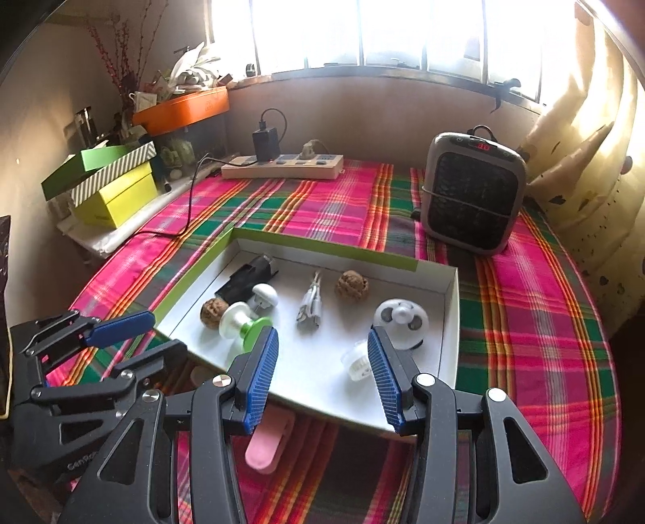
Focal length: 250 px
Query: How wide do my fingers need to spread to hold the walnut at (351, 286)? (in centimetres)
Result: 2.7 cm
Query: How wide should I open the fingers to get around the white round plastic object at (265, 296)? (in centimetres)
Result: 2.3 cm
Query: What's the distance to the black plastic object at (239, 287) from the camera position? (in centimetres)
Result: 21.8 cm
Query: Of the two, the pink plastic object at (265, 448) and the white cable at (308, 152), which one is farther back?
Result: the white cable
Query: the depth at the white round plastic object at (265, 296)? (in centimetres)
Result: 20.9 cm
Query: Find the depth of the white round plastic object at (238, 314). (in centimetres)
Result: 18.8 cm
